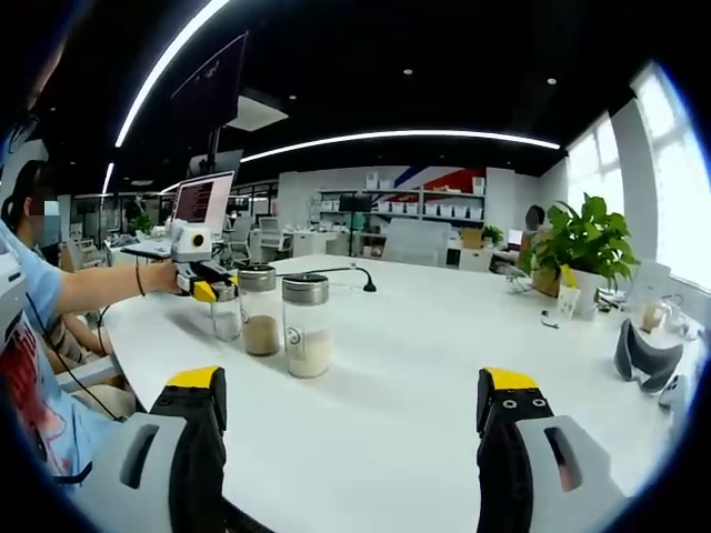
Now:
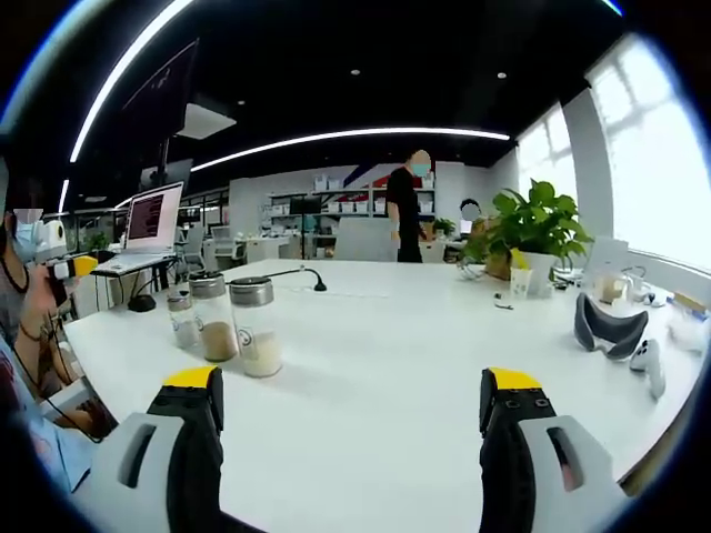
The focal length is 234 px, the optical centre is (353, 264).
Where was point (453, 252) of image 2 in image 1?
[499, 262]
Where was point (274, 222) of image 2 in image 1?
[323, 217]
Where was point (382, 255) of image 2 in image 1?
[431, 260]
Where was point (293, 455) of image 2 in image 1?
[331, 464]
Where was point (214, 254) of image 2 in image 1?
[260, 244]
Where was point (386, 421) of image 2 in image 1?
[429, 436]
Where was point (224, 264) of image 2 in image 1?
[269, 255]
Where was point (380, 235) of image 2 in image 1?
[429, 239]
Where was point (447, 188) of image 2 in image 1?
[497, 195]
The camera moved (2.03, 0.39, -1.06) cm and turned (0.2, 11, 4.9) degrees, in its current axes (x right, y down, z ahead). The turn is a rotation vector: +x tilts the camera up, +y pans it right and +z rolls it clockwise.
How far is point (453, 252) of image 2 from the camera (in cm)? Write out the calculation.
In image 1: (499, 262)
Lens distortion: too large to triangulate
Depth ≈ 317.1 cm
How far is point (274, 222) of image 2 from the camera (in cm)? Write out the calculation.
In image 1: (323, 217)
Lens distortion: small
With the camera's turn undone = (323, 217) rotated by (-0.2, -11, -4.9) degrees = (272, 221)
Parallax in x = 272 - 274 = -2 px, too small to triangulate
Depth ≈ 534.1 cm
